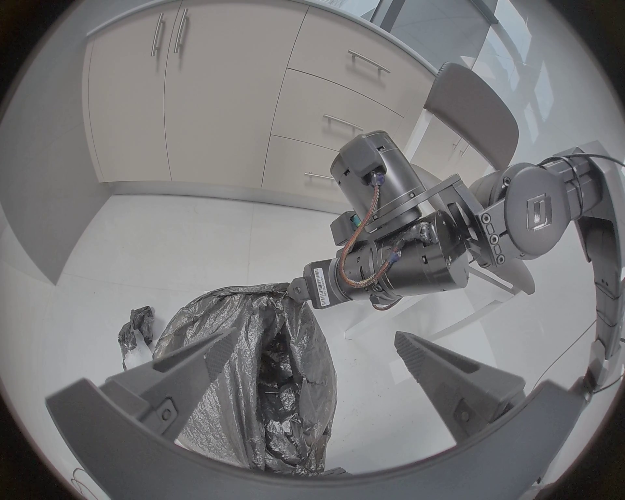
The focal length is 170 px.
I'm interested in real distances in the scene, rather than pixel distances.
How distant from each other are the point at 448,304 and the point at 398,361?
52.7 centimetres

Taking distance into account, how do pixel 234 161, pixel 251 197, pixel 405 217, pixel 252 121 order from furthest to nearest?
pixel 251 197
pixel 234 161
pixel 252 121
pixel 405 217

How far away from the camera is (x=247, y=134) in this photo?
1.563 feet

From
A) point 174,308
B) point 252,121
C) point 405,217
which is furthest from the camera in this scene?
point 252,121

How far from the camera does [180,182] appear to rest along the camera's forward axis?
0.582 m

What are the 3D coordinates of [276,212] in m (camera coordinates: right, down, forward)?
(-0.166, -0.179, 0.765)

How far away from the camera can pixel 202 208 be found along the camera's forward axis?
2.073 ft

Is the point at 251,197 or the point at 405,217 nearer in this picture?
the point at 405,217

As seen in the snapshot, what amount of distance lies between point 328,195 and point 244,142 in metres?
0.413

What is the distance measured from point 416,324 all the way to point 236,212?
2.940 feet

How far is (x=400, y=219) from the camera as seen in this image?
0.350 ft

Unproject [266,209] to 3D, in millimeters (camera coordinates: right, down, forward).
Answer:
(-210, -192, 754)

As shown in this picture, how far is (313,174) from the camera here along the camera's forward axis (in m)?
0.630

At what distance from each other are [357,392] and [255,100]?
3.006ft

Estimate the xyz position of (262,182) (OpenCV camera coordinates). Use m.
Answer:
(-0.197, -0.273, 0.633)

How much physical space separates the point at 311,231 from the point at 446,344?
2.693ft

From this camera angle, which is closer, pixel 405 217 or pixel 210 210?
pixel 405 217

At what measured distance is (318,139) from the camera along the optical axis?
1.756 feet

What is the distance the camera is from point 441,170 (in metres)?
0.683

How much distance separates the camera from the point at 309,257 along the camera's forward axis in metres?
0.651

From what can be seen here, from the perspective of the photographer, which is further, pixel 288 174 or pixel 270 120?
pixel 288 174

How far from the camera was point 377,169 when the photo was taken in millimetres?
100

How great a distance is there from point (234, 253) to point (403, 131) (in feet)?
2.594
